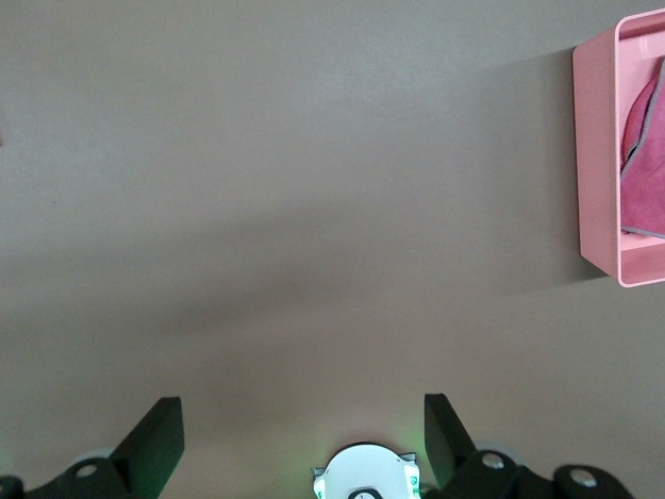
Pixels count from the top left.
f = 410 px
lens-to-cloth distance: 56.5 centimeters
the bin z distance from camera: 52.8 centimeters
depth at the surface at x=114, y=394: 68.6 centimeters
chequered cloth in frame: No
camera depth of the surface at x=129, y=199: 59.9 centimeters
